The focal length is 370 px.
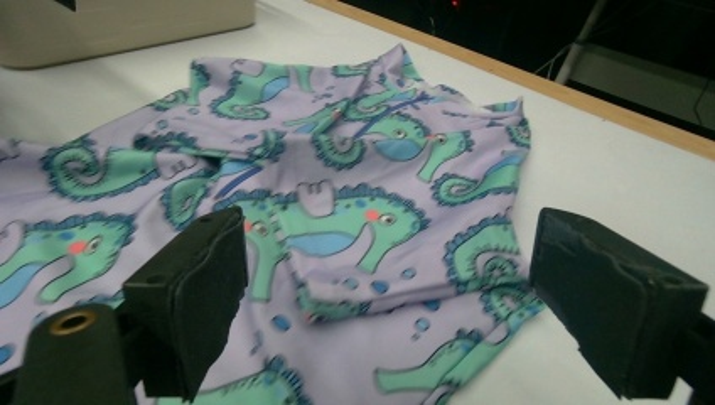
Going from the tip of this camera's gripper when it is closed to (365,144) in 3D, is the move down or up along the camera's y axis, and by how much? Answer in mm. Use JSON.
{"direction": "up", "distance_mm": 41}

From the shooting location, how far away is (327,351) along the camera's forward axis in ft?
0.486

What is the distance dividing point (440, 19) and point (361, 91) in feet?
5.837

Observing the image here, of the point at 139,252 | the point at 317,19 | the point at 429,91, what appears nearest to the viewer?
the point at 139,252

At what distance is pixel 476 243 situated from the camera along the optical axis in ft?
0.597

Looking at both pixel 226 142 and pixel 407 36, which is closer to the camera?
pixel 226 142

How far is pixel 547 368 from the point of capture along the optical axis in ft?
0.528

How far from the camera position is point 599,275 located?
7.4 centimetres

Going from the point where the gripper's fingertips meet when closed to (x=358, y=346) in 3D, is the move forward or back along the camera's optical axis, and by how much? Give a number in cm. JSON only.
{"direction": "forward", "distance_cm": 4.0}

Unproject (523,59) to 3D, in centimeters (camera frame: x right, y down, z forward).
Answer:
(72.9, -62.2, 159.4)

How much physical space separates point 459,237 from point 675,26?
5.258 ft

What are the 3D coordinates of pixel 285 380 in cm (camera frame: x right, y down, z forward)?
(-2.7, 6.8, 13.9)

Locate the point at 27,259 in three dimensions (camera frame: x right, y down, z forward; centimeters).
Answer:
(-14.9, 2.6, 16.5)

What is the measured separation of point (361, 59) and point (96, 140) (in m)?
0.256

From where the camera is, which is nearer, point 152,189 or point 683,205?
point 152,189

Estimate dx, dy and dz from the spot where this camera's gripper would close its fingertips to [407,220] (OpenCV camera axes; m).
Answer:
(0.019, 0.003, 0.093)

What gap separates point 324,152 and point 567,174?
7.39 inches

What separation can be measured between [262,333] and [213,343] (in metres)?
0.082

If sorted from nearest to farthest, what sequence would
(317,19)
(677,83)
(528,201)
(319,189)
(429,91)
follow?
(319,189), (528,201), (429,91), (317,19), (677,83)

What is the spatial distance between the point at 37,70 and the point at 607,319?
41.9 centimetres

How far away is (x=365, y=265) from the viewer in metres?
0.178

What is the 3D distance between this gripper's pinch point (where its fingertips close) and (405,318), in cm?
7.2

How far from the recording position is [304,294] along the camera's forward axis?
0.518ft

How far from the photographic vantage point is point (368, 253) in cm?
18.4

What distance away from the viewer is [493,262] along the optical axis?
0.176 m

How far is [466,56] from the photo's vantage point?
0.478 m

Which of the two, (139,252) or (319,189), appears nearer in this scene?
(139,252)
